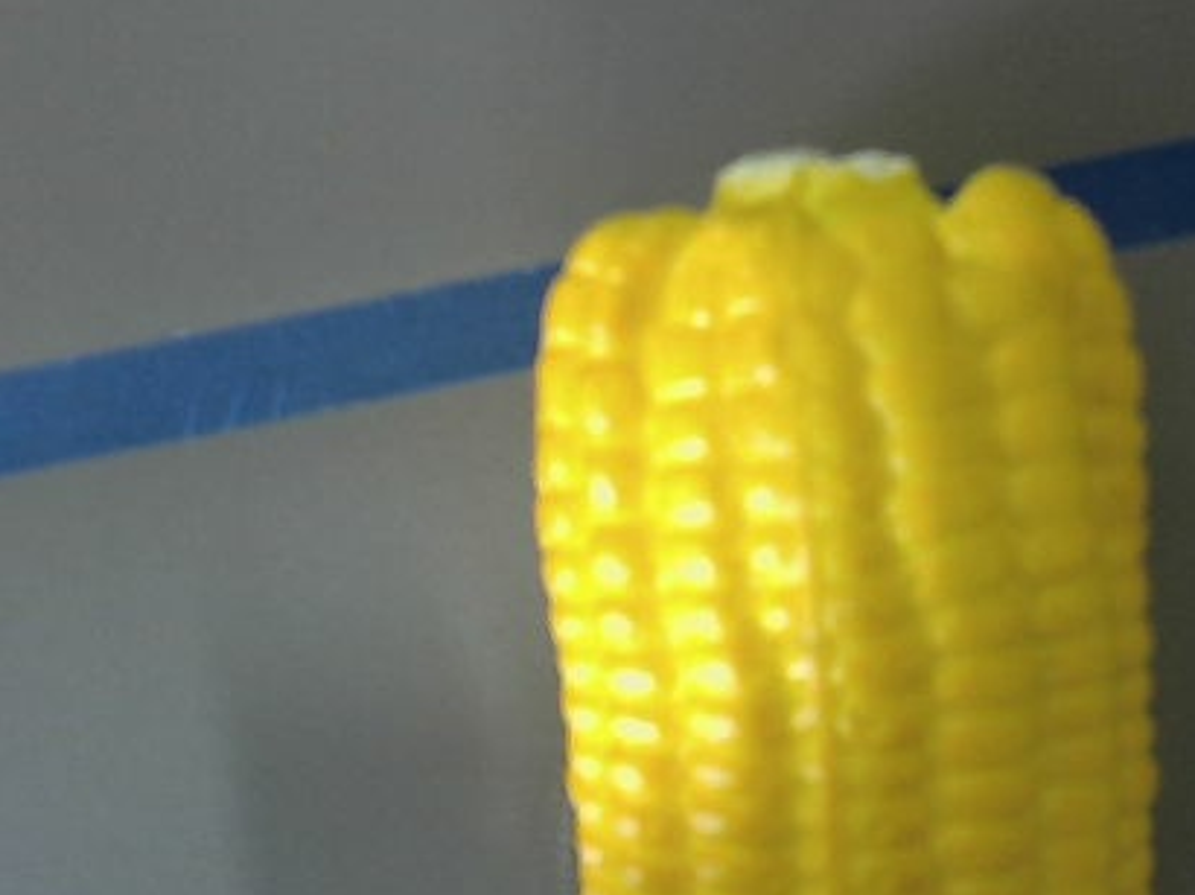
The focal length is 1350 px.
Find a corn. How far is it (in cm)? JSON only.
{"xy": [843, 427], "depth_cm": 9.5}
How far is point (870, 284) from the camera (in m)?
0.097
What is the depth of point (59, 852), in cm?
15.0
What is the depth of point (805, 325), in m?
0.096
